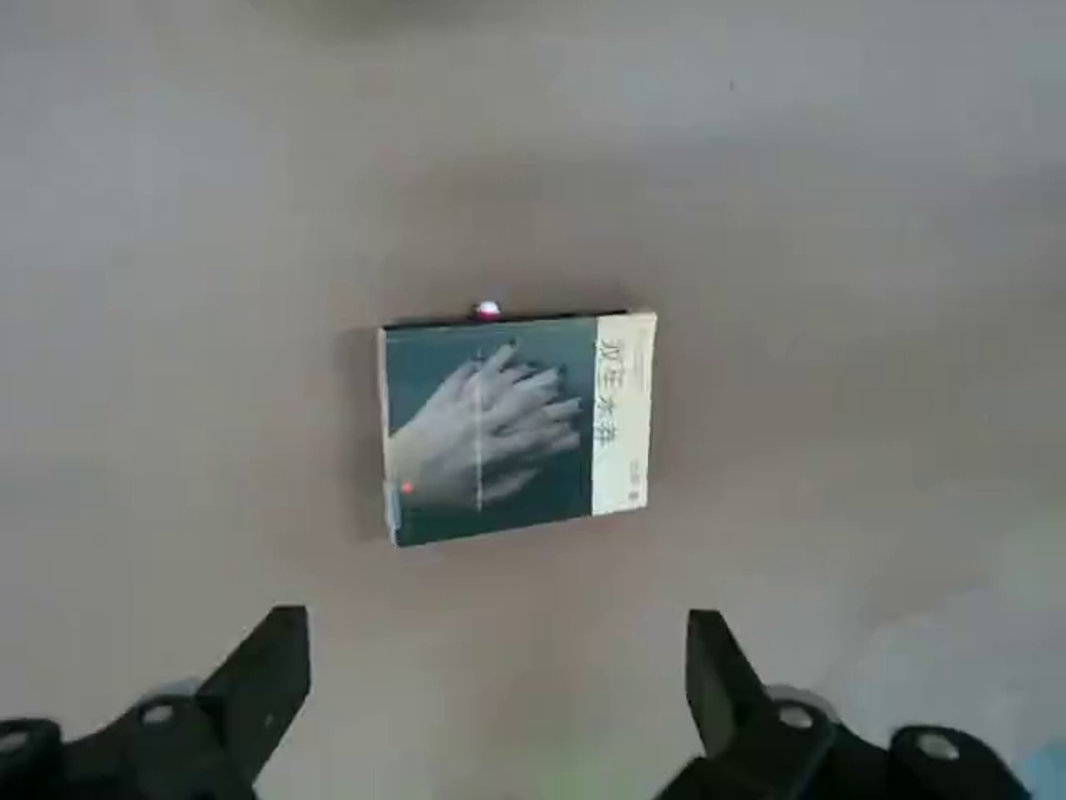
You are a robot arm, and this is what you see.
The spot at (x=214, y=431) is 0.0cm above the tabletop.
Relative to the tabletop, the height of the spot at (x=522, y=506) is 2.3cm.
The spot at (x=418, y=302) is 0.0cm above the tabletop.
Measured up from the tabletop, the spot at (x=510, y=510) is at 2.4cm.
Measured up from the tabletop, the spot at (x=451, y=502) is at 2.8cm.
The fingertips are 32.8cm off the tabletop.
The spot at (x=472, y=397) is 2.5cm above the tabletop.
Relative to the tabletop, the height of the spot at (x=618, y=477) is 1.7cm.
